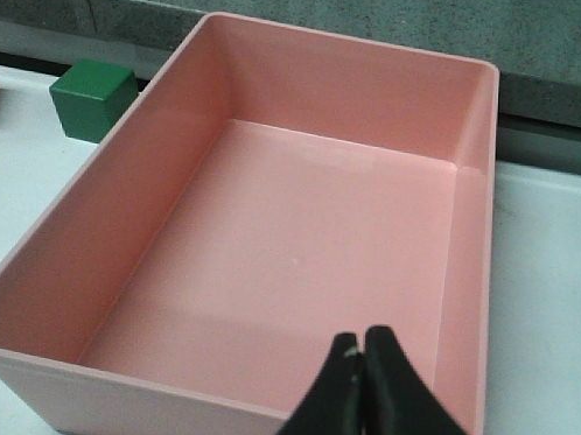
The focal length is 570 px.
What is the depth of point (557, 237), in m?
0.479
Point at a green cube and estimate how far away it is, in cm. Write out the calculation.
Position in the image: (95, 91)
Endpoints: (63, 128), (115, 66)
Span in pixels = √((115 − 63)² + (128 − 66)²) = 81 px
Physical span ≈ 6.9 cm
Distance from the camera = focal length × physical span / span in pixels = 570 × 6.9 / 81 = 48.6 cm
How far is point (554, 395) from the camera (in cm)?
37.7
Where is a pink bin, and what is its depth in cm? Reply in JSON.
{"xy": [288, 195], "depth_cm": 47.4}
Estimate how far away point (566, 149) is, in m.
0.522
